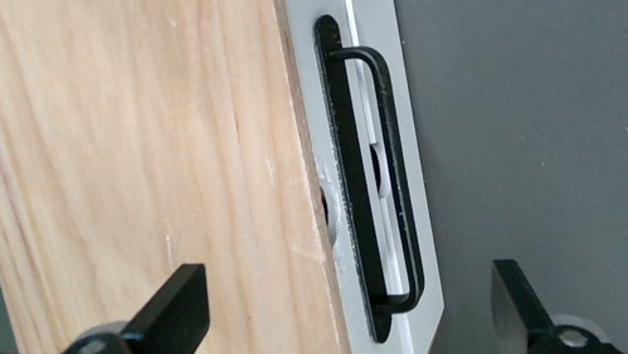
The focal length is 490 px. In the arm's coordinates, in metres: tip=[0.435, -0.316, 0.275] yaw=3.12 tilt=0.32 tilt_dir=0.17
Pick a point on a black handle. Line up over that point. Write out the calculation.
Black handle: pixel (381, 304)
Spot straight below the gripper: (470, 131)
Offset right in the image ≈ -0.032 m
Offset up in the image ≈ -0.081 m
Image right, in the arm's axes = (cos(yaw), sin(yaw)) = (cos(3.12), sin(3.12)) = (-1.000, 0.022)
Image up, in the arm's axes = (-sin(yaw), cos(yaw)) = (-0.022, -1.000)
Move = offset right * image right + offset up * image up = -0.032 * (-1.000, 0.022) + (-0.081) * (-0.022, -1.000) = (0.034, 0.080) m
Goal = tip + move = (0.435, -0.316) + (0.034, 0.080) = (0.469, -0.236) m
Length of the move = sqrt(0.034^2 + 0.080^2) = 0.087 m
Lined up already (within 0.02 m)? 0.087 >= 0.02, so no
